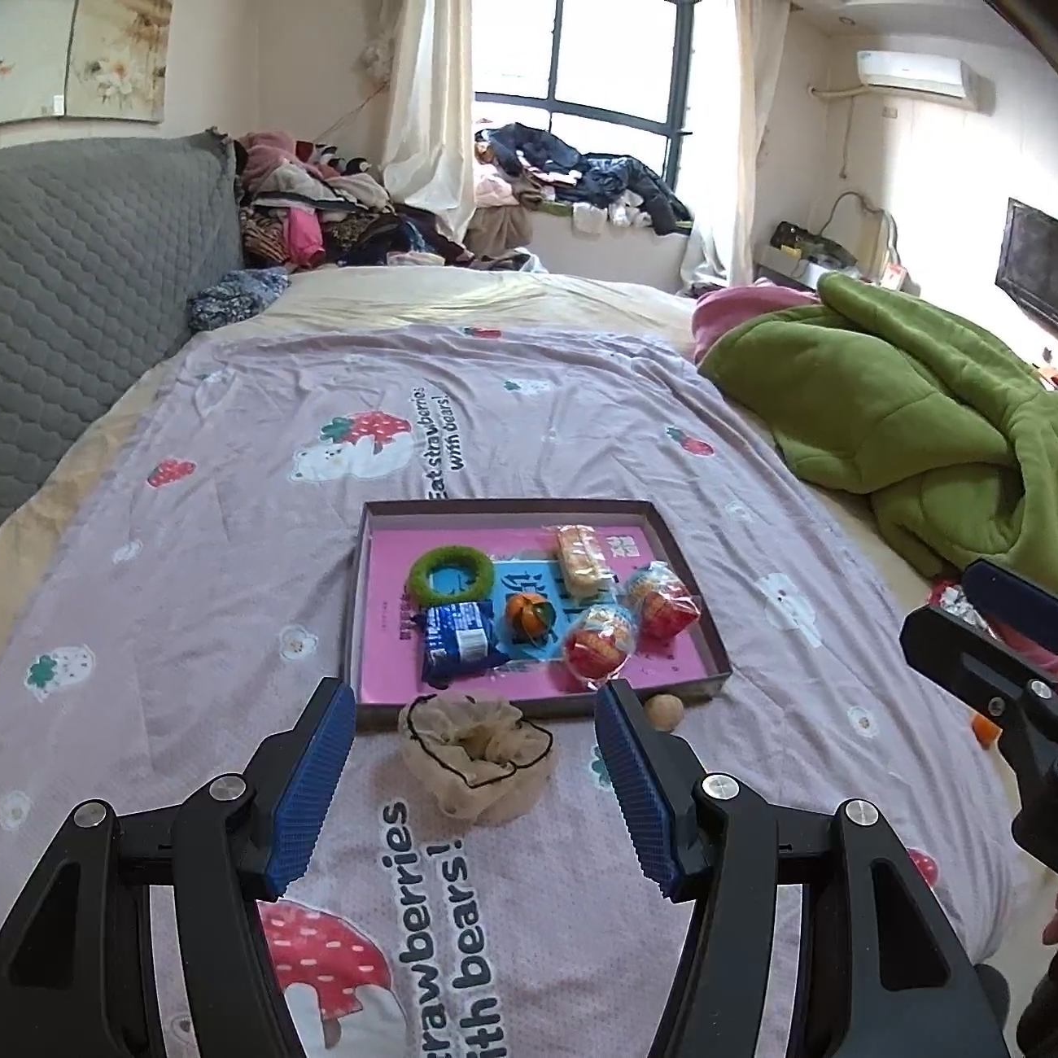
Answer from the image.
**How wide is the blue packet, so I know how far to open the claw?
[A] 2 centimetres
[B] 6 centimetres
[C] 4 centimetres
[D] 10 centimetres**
[B] 6 centimetres

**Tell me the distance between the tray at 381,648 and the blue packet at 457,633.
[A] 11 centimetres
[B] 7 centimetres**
[B] 7 centimetres

